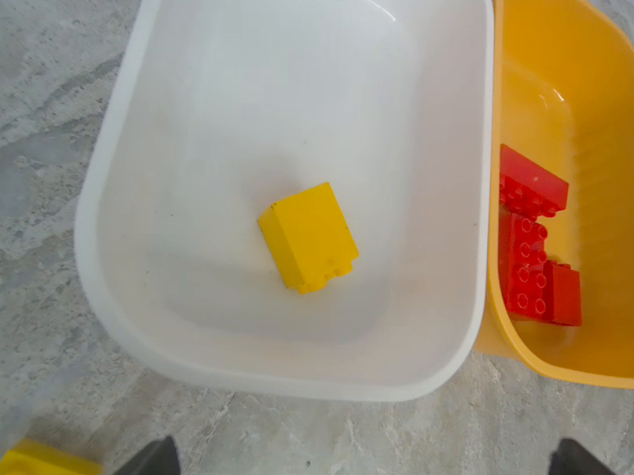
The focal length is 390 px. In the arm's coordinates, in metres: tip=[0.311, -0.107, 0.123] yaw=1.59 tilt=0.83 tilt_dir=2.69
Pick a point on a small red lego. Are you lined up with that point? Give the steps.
Small red lego: at (532, 191)
Spot straight below the gripper: (256, 403)
Offset right in the picture: about 0.169 m
Offset up in the picture: about 0.119 m
Picture right, in the arm's axes = (cos(yaw), sin(yaw)) = (cos(1.59), sin(1.59)) = (-0.019, 1.000)
Picture up, in the arm's axes = (-sin(yaw), cos(yaw)) = (-1.000, -0.019)
Move = offset right * picture right + offset up * picture up = 0.169 * (-0.019, 1.000) + 0.119 * (-1.000, -0.019) = (-0.122, 0.167) m
Goal = tip + move = (0.311, -0.107) + (-0.122, 0.167) = (0.189, 0.060) m
Distance to move = sqrt((-0.122)^2 + 0.167^2) = 0.207 m
Lined up (within 0.02 m)? 0.207 >= 0.02, so no
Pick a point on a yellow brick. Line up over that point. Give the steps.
Yellow brick: at (304, 227)
Spot straight below the gripper: (256, 403)
Offset right in the picture: about 0.009 m
Offset up in the picture: about 0.076 m
Picture right, in the arm's axes = (cos(yaw), sin(yaw)) = (cos(1.59), sin(1.59)) = (-0.019, 1.000)
Picture up, in the arm's axes = (-sin(yaw), cos(yaw)) = (-1.000, -0.019)
Move = offset right * picture right + offset up * picture up = 0.009 * (-0.019, 1.000) + 0.076 * (-1.000, -0.019) = (-0.076, 0.008) m
Goal = tip + move = (0.311, -0.107) + (-0.076, 0.008) = (0.235, -0.099) m
Distance to move = sqrt((-0.076)^2 + 0.008^2) = 0.076 m
Already lined up (within 0.02 m)? 0.076 >= 0.02, so no
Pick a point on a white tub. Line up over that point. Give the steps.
White tub: at (308, 62)
Spot straight below the gripper: (256, 403)
Offset right in the picture: about 0.017 m
Offset up in the picture: about 0.180 m
Picture right, in the arm's axes = (cos(yaw), sin(yaw)) = (cos(1.59), sin(1.59)) = (-0.019, 1.000)
Picture up, in the arm's axes = (-sin(yaw), cos(yaw)) = (-1.000, -0.019)
Move = offset right * picture right + offset up * picture up = 0.017 * (-0.019, 1.000) + 0.180 * (-1.000, -0.019) = (-0.180, 0.014) m
Goal = tip + move = (0.311, -0.107) + (-0.180, 0.014) = (0.131, -0.093) m
Distance to move = sqrt((-0.180)^2 + 0.014^2) = 0.181 m
Already lined up (within 0.02 m)? 0.181 >= 0.02, so no
